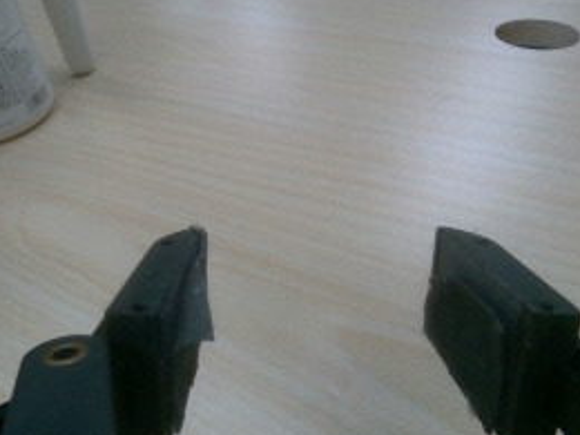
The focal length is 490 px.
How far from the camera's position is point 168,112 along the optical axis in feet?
0.874

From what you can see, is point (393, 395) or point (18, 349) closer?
point (393, 395)

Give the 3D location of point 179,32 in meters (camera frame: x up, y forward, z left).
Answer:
(0.134, 0.352, 0.080)

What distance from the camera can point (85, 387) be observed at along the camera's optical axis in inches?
2.36

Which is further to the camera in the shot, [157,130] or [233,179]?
[157,130]

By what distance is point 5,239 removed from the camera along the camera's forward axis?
200 mm

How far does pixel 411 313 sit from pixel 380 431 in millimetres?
41

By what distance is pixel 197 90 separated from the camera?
0.933ft

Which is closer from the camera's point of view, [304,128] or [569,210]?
[569,210]

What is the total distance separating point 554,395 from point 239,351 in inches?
3.88

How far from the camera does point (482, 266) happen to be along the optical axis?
0.265ft

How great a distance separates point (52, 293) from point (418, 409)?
13.3cm

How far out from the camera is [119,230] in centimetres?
19.8

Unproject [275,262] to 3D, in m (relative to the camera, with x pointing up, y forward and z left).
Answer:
(-0.017, 0.179, 0.005)

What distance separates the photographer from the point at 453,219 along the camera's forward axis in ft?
0.611

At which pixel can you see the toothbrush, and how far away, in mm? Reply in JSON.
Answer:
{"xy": [61, 18], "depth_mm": 284}

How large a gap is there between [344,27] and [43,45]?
0.723 feet

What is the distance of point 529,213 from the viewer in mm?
185
